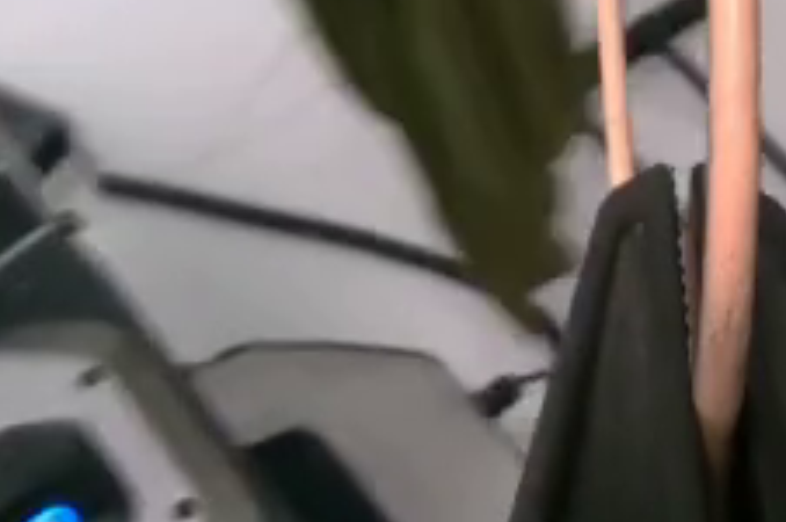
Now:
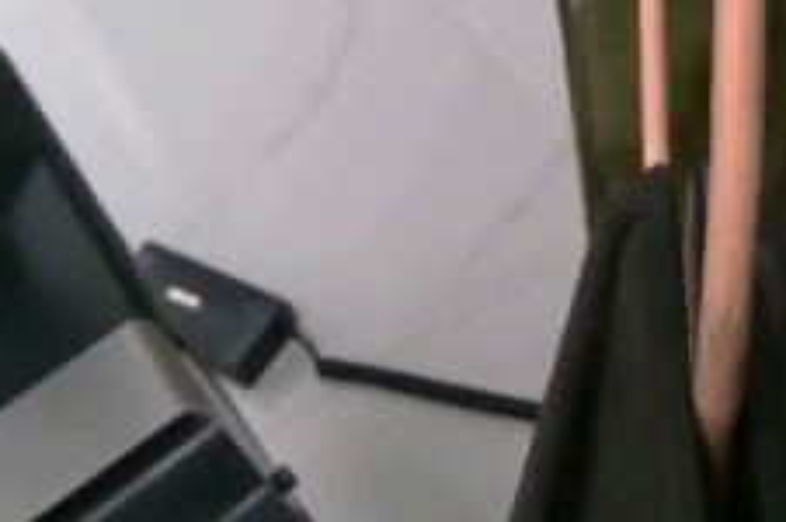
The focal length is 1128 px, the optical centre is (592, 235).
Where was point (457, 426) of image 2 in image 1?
[242, 241]
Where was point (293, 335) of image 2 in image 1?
[69, 152]
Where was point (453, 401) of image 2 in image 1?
[239, 218]
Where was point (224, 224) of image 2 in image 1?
out of view
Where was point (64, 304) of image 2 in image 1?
out of view
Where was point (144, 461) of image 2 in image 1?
out of view
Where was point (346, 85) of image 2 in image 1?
out of view
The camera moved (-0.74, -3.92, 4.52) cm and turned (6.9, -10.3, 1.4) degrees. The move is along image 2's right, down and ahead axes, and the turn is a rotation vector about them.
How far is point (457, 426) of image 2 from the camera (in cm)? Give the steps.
In image 1: (242, 241)
Lens distortion: small
With the camera's turn undone = (242, 241) rotated by (-6.9, 10.3, -1.4) degrees = (455, 381)
Shift in y = 381 - 426 = -45 px
Pixels from centre = 381 - 235 = 146 px
Depth = (focal length × move down - pixels from centre × move ahead) / shift = (1128 × (-3.92) - 146 × 4.52) / (-45) = (-4421.76 - 659.92) / (-45) = -5081.68 / (-45) = 112.9 cm
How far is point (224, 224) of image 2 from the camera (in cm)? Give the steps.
In image 1: out of view, so can't triangulate
Depth by eye ≈ 131.6 cm
